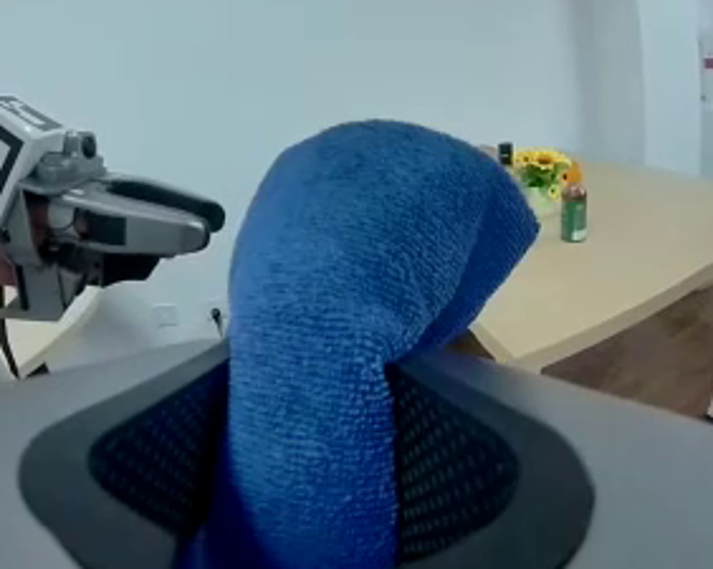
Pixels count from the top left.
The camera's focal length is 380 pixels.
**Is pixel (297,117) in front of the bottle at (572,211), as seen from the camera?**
Nope

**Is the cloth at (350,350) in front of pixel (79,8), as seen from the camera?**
Yep

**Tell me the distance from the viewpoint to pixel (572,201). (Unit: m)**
0.751 meters

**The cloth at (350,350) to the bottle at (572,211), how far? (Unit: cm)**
82.2 centimeters

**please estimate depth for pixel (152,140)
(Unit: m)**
1.120 meters

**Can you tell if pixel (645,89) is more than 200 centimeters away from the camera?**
Nope

